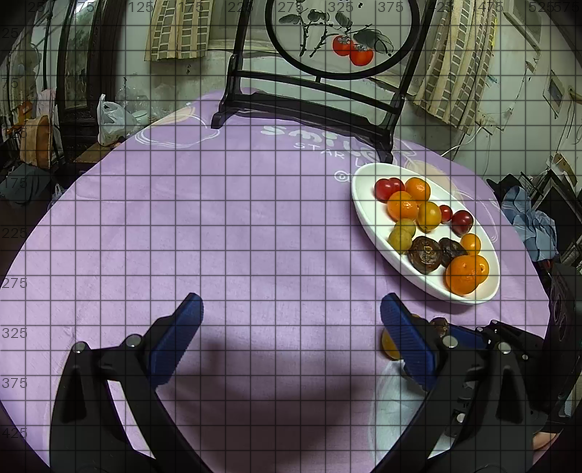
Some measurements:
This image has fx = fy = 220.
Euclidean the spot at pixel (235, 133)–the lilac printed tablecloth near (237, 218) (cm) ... 21
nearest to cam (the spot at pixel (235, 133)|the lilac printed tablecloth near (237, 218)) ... lilac printed tablecloth near (237, 218)
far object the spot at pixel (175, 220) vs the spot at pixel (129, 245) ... spot at pixel (175, 220)
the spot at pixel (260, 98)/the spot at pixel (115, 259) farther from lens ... spot at pixel (260, 98)
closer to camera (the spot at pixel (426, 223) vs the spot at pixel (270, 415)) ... spot at pixel (270, 415)
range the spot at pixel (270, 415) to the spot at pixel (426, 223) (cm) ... 27
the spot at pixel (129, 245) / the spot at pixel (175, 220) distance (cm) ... 5
